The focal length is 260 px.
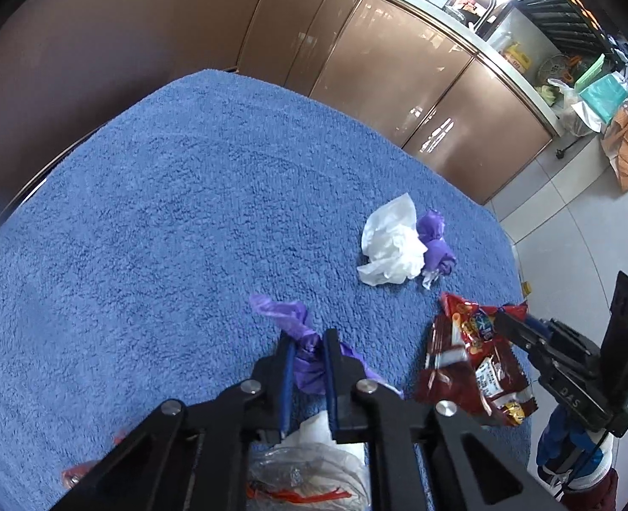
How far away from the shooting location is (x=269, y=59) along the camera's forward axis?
1.600 feet

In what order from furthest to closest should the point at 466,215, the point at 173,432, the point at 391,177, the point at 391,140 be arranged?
the point at 391,140
the point at 466,215
the point at 391,177
the point at 173,432

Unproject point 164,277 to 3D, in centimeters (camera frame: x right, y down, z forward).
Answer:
(-9.1, 1.3, 14.0)

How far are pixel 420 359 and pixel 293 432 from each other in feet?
0.38

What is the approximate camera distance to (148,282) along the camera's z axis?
0.440ft

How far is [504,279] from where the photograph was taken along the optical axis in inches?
12.03

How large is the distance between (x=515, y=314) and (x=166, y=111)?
1.286 feet

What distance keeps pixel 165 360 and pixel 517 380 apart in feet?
0.83

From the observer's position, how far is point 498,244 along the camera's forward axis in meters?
0.34

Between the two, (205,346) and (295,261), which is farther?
(295,261)

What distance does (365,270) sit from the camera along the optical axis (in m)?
0.18

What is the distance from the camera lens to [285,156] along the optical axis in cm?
23.6

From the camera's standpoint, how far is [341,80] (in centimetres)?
86.1

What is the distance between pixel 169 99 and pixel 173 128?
0.07 meters

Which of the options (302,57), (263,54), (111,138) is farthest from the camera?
(302,57)

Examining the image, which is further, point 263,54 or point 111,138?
point 263,54

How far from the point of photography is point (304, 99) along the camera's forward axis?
0.31 m

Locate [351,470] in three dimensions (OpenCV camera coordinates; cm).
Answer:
(1.7, 9.6, 8.7)

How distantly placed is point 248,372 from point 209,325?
35 mm

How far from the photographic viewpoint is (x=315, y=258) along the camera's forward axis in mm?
192

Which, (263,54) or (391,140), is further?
(391,140)

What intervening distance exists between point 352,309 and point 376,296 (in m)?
0.03

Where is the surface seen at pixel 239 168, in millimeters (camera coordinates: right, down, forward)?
(-63, -74, 207)
